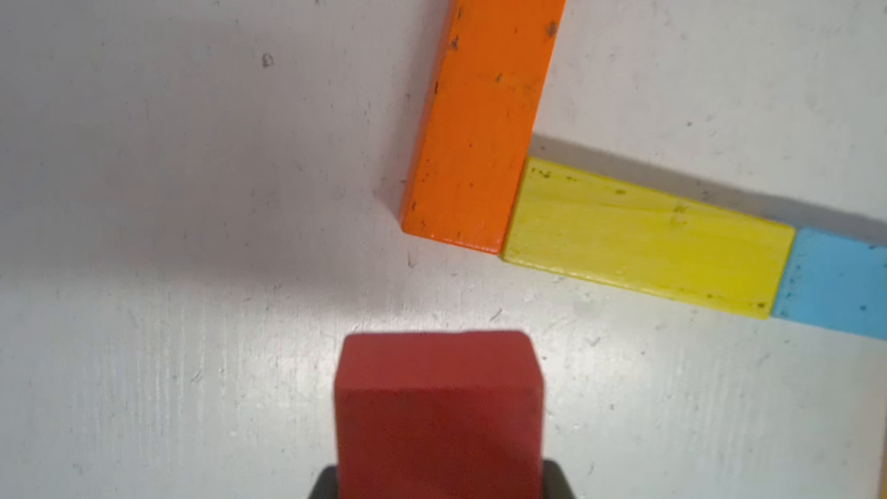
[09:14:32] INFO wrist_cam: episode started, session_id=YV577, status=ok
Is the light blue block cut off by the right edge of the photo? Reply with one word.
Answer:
Yes
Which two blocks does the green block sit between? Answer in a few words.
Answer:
That block is yellow, not green; it sits between orange and light blue blocks.
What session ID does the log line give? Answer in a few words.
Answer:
YV577
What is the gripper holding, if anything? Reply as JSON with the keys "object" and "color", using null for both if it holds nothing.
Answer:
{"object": "block", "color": "red"}
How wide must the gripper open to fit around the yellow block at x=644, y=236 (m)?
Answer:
0.027
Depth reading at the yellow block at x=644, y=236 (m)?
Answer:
0.156
